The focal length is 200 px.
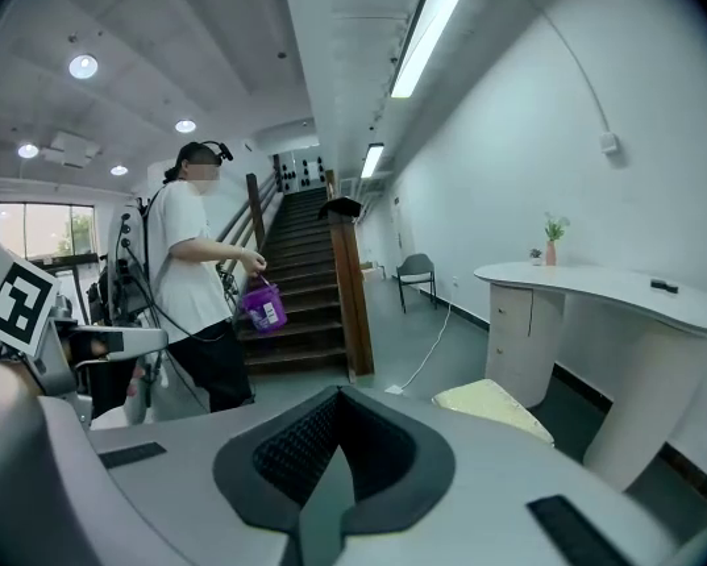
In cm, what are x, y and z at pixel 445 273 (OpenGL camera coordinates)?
(116.7, 12.8, -240.6)

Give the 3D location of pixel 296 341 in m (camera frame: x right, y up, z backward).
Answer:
(-0.528, -0.549, -1.772)

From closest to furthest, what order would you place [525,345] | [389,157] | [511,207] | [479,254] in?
[525,345], [511,207], [479,254], [389,157]

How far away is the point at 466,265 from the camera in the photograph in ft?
6.295

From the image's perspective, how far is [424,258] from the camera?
244.5 cm

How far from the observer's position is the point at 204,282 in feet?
2.100

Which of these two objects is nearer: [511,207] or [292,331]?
[511,207]

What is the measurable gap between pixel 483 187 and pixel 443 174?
27.22 inches

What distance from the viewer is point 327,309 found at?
1955 millimetres

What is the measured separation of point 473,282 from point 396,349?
102.1 cm

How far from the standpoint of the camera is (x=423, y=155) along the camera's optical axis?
227.8 cm

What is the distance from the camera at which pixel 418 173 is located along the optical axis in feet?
8.398

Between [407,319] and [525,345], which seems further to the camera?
[407,319]

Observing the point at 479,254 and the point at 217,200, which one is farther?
the point at 217,200

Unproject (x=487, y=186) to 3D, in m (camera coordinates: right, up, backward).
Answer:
(1.097, 0.790, -1.375)

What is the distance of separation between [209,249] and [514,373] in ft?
4.757

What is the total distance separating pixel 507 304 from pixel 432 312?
1691 mm

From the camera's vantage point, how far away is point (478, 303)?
5.956 feet

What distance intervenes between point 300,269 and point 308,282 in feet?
1.011

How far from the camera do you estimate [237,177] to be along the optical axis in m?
2.713

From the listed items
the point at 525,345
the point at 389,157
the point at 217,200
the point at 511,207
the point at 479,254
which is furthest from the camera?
the point at 389,157

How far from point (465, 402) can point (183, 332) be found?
3.267 ft

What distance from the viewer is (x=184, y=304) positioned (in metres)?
0.567
